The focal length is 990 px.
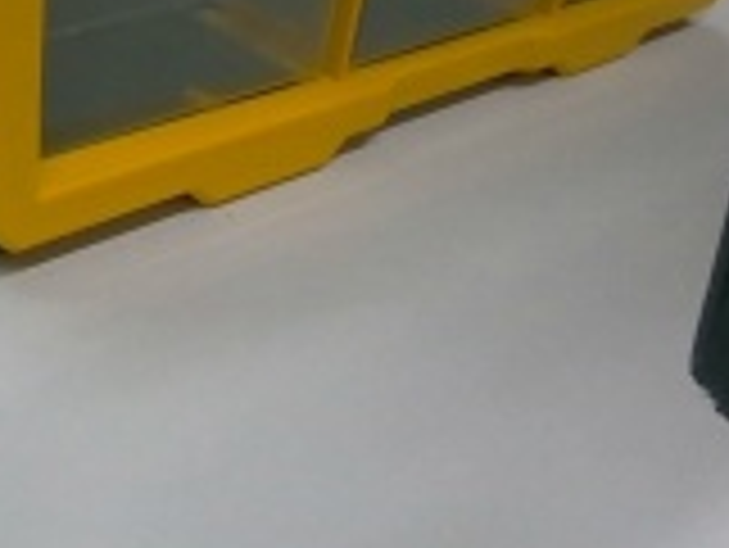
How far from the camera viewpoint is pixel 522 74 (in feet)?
1.372

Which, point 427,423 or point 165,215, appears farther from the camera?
point 165,215

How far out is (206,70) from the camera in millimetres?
283

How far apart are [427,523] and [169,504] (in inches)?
2.13

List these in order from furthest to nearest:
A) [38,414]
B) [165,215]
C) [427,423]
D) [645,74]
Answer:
[645,74], [165,215], [427,423], [38,414]

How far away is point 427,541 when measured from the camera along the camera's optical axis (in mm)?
212

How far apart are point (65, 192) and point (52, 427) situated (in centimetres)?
6.5

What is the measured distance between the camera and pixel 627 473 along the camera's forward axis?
0.795 feet

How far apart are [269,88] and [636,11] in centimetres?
20.5

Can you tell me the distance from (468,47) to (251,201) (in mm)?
115

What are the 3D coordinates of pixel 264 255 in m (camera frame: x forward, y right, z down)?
(0.280, -0.029, -0.005)

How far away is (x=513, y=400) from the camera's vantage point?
0.832 ft

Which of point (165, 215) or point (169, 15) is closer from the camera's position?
point (169, 15)

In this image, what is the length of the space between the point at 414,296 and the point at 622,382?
0.183ft

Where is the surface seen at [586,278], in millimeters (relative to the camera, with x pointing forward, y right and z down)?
(305, 62, 1)

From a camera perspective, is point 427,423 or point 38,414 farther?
point 427,423

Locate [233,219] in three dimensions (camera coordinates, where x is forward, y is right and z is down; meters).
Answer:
(0.292, -0.040, -0.016)

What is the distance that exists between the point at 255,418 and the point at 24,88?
0.305 ft

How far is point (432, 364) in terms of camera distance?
0.848 ft

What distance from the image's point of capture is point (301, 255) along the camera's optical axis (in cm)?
28.4

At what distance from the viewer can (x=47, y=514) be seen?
0.192 metres

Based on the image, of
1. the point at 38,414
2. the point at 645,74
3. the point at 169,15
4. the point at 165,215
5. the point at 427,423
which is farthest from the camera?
the point at 645,74

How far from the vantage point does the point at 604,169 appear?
0.363 meters
